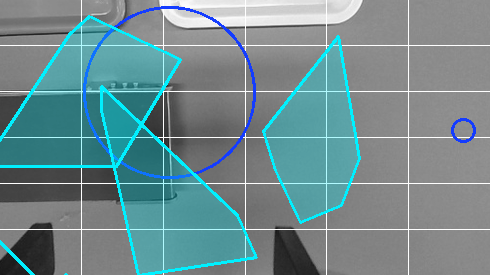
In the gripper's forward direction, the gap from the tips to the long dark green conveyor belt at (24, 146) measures 326 mm.
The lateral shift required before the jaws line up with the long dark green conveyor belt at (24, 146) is 205 mm left.
